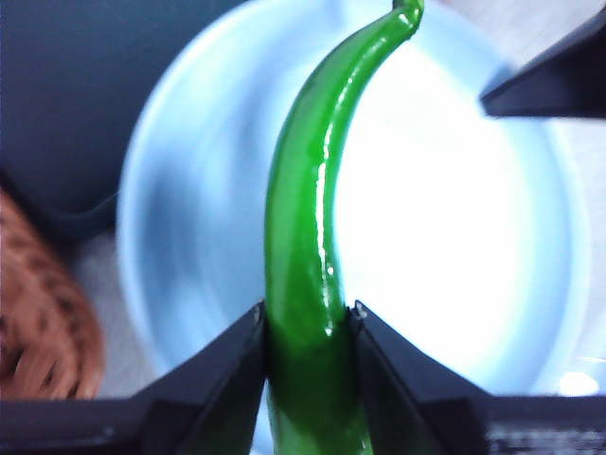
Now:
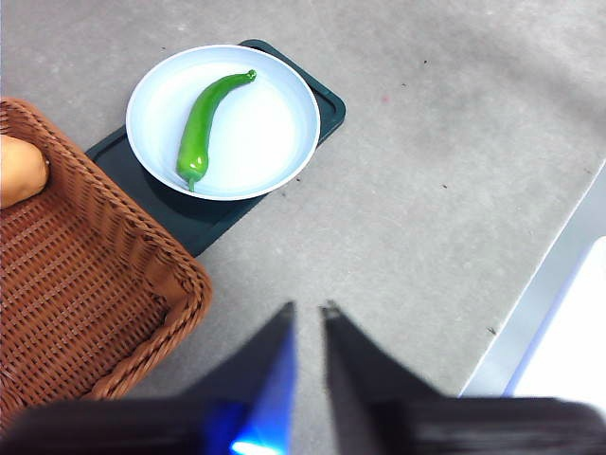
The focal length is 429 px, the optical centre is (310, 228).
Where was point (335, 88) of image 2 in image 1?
out of view
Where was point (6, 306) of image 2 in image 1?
out of view
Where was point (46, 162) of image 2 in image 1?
out of view
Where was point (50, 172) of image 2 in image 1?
out of view
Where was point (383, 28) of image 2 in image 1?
out of view
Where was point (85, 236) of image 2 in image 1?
out of view
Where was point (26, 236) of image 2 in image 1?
out of view
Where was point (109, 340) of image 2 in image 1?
out of view
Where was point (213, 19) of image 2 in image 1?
out of view
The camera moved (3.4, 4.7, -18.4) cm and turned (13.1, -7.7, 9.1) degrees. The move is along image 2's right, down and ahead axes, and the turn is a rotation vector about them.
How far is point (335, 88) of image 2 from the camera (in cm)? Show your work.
In image 1: out of view, so can't triangulate
Estimated depth ~ 53.6 cm
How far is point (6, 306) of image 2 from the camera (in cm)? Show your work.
In image 1: out of view, so can't triangulate
Estimated depth ~ 37.0 cm
